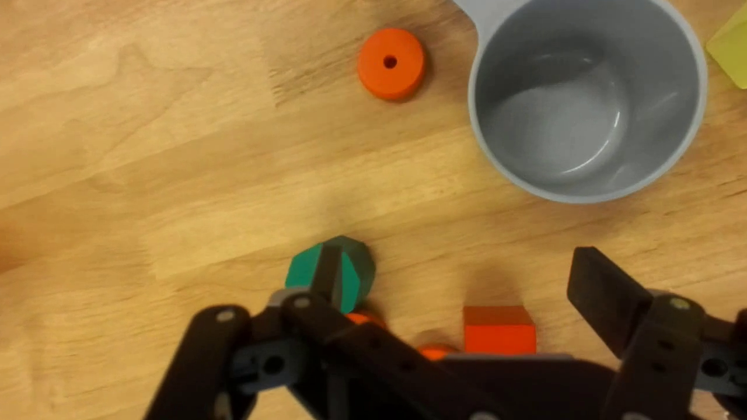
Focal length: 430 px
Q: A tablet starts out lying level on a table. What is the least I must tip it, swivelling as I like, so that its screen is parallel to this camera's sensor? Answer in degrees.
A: 12
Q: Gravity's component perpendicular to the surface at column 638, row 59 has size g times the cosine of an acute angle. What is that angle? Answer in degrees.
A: 83
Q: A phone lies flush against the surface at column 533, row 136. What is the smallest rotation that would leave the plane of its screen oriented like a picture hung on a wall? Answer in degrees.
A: 90
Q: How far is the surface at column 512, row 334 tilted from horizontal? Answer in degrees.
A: 6
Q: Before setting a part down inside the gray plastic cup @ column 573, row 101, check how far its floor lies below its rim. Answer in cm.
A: 5.6
